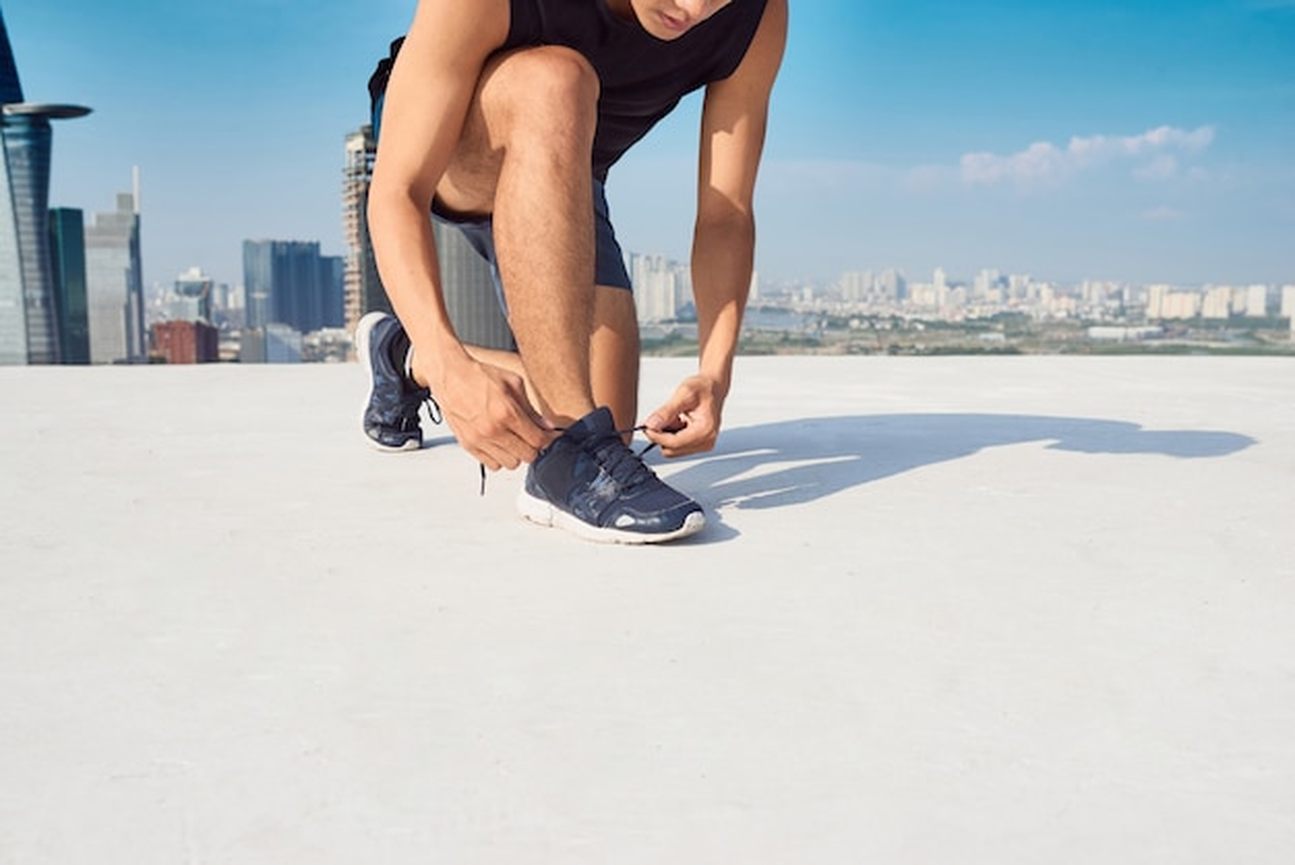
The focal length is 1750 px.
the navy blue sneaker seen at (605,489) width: 0.4 feet
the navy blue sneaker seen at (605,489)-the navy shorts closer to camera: The navy blue sneaker
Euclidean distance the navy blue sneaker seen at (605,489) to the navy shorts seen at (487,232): 2.1 feet
